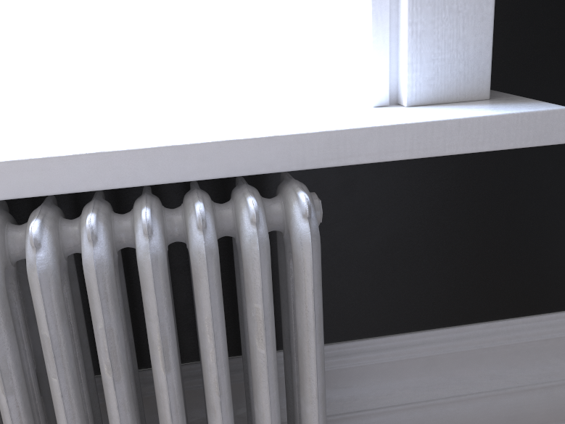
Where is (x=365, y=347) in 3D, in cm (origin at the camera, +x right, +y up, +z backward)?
(21, -34, -159)

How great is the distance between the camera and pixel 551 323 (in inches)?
65.7

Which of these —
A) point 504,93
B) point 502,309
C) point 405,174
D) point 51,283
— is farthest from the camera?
point 502,309

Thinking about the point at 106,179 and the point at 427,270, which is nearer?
the point at 106,179

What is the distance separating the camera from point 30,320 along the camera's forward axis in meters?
1.21

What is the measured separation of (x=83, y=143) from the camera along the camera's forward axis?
1.12m

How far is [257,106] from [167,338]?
0.57 meters

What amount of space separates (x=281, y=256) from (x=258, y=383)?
0.26 meters

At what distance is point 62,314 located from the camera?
1038 mm

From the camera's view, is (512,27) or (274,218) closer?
(274,218)

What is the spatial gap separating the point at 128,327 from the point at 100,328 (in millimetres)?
217

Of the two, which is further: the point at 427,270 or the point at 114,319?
the point at 427,270

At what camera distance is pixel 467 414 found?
1666mm

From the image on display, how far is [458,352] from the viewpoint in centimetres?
163

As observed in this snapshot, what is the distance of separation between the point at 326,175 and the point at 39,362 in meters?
0.72

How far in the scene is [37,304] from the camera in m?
1.01

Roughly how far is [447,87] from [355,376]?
73 cm

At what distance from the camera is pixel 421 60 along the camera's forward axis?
1267mm

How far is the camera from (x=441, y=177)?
59.1 inches

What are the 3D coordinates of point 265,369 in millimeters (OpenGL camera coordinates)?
(-30, -275, -1116)

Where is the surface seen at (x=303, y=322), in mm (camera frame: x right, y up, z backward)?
(37, -192, -1116)

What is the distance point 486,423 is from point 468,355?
205 millimetres

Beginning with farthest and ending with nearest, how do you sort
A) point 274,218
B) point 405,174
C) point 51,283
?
point 405,174 > point 274,218 > point 51,283
